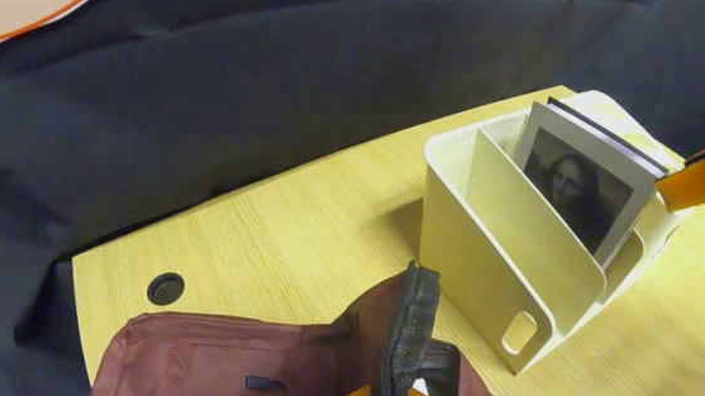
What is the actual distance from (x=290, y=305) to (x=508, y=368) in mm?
279

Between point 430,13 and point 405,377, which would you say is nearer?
point 405,377

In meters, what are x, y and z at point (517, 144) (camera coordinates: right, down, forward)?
(0.214, -0.082, 0.496)

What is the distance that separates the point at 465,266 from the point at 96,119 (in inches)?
17.80

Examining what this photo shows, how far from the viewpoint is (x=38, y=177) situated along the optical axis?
37.9 centimetres

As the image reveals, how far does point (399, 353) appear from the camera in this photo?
0.139 metres

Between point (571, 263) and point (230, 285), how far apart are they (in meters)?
0.417

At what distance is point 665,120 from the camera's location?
102.0 cm

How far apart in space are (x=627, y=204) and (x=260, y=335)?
390mm

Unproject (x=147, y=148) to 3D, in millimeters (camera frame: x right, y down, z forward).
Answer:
(-254, -73, 454)

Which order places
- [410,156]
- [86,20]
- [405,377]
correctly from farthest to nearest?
[410,156]
[86,20]
[405,377]

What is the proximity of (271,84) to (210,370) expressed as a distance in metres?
0.377

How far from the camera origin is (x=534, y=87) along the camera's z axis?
80.3 cm

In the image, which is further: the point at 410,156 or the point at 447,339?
the point at 410,156

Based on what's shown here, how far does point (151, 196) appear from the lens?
1.698ft

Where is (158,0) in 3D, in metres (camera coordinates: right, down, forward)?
(-0.191, -0.222, 0.320)

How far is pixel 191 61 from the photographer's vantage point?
400 millimetres

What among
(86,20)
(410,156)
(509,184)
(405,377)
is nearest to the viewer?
(405,377)

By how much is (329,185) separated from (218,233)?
19.3cm

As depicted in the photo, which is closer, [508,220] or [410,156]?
[508,220]

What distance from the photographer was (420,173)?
65.7cm

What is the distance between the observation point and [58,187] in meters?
0.409

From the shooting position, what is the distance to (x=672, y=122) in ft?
3.267
